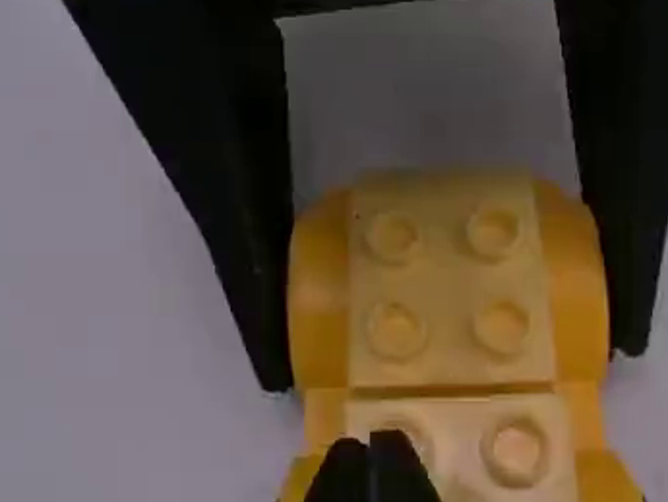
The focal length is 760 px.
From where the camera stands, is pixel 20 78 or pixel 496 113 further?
pixel 20 78

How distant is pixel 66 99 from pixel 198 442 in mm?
99

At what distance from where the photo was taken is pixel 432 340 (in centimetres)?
11.9

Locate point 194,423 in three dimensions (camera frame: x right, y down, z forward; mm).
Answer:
(-28, 34, 156)

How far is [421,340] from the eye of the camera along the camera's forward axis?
0.387 feet

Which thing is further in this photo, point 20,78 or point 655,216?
point 20,78

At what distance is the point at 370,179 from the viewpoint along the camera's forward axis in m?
0.133

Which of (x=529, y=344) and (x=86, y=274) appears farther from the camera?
(x=86, y=274)

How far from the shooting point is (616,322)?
134 mm

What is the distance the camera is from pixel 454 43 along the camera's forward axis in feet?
0.626

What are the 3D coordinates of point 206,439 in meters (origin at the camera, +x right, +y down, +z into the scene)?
(-0.025, 0.037, 0.154)

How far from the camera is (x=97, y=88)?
199mm

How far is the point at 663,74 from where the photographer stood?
0.105 m

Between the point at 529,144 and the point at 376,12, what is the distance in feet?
0.187

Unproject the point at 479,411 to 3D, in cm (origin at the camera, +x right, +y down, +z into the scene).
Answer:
(2.2, 2.4, 11.4)

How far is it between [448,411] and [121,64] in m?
0.070

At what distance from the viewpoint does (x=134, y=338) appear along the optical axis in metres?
0.166

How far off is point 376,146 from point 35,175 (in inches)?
3.31

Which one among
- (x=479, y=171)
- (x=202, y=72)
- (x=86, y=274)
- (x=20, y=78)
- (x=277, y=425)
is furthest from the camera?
(x=20, y=78)

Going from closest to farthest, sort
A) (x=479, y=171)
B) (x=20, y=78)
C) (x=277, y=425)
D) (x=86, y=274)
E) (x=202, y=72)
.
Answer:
(x=202, y=72) < (x=479, y=171) < (x=277, y=425) < (x=86, y=274) < (x=20, y=78)

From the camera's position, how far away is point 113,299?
6.74 inches

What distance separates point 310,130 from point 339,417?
0.081m

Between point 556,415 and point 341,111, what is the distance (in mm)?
99
